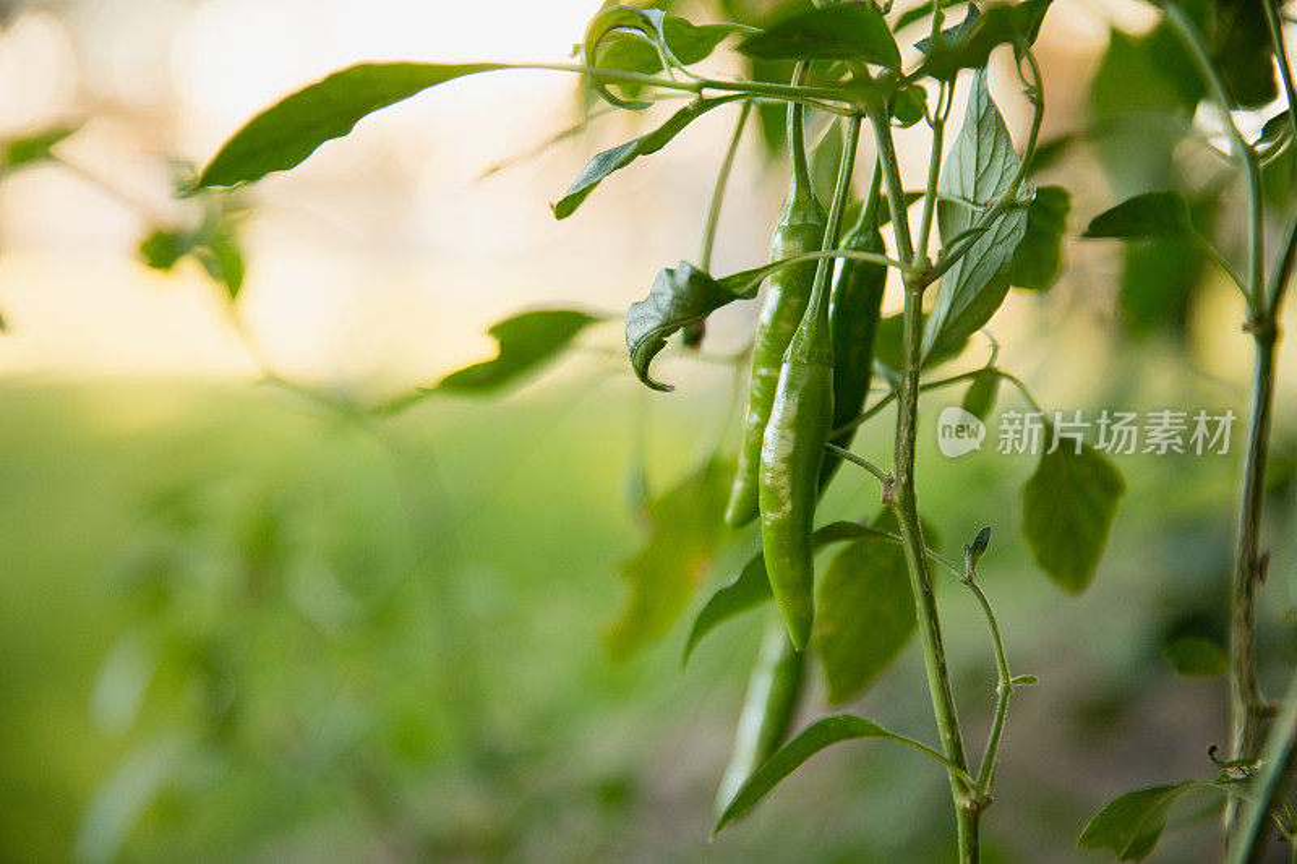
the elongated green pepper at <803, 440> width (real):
0.5 inches
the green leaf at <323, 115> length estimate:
3.0 inches
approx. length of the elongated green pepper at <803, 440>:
4.8 inches
